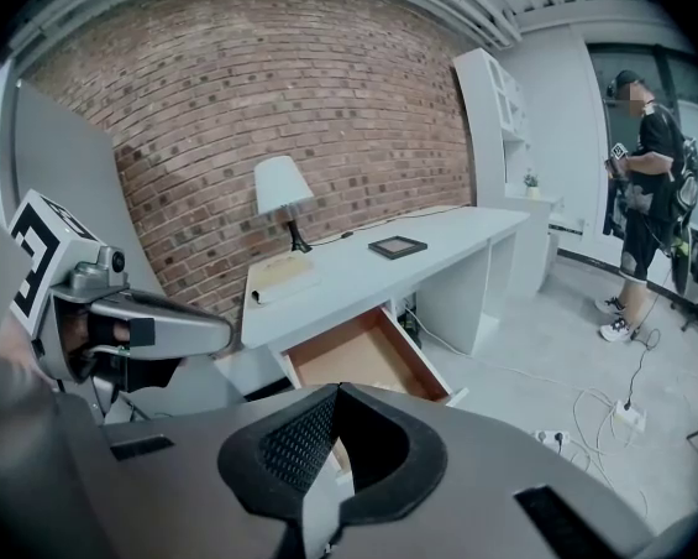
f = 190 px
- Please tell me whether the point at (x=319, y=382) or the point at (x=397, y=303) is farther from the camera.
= point at (x=397, y=303)
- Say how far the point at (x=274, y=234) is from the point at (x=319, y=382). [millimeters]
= 653
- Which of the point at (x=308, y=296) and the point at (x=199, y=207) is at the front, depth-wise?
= point at (x=308, y=296)
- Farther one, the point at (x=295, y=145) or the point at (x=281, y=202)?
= point at (x=295, y=145)
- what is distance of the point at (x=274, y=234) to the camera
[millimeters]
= 812
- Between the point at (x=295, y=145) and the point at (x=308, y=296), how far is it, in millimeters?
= 735
